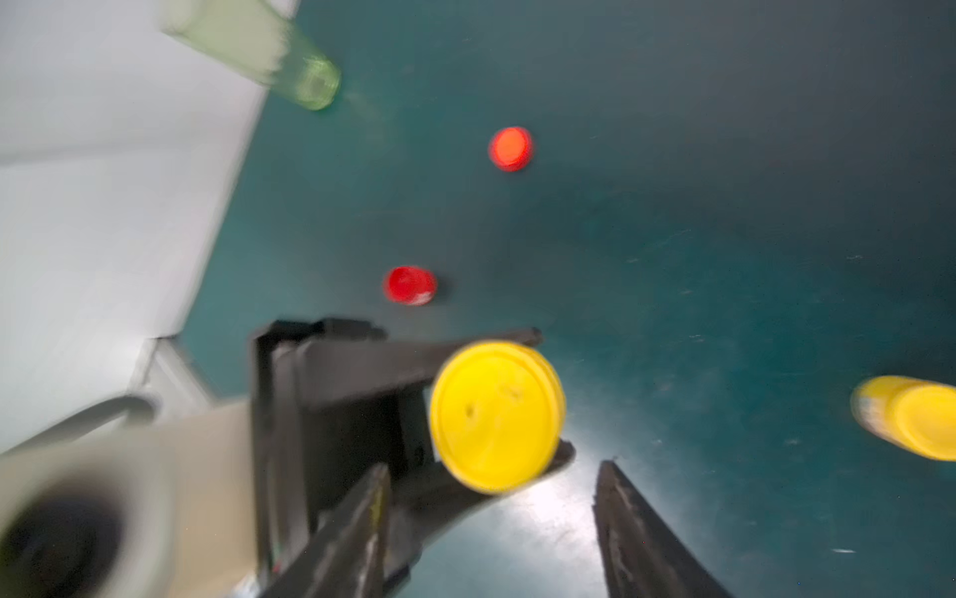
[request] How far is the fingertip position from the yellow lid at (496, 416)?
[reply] Around 0.024 metres, I'd say.
